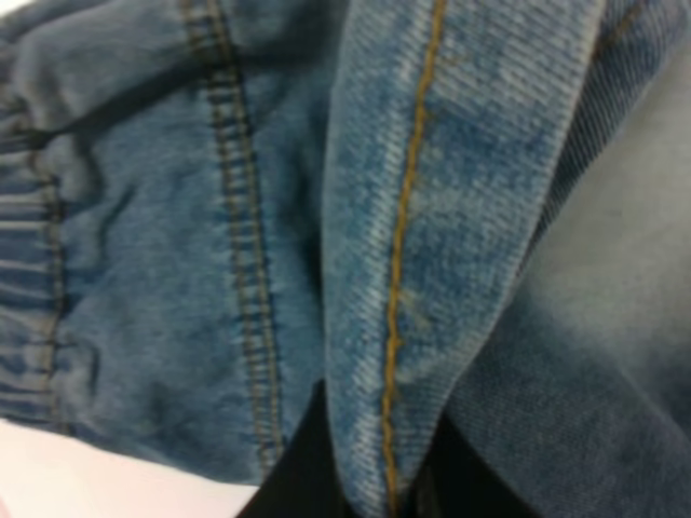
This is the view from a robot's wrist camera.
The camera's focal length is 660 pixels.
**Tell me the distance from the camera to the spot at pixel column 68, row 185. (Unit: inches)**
approximately 7.3 in

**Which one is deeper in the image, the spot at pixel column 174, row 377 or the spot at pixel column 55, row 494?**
the spot at pixel column 55, row 494

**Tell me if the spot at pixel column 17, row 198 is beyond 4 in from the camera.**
yep

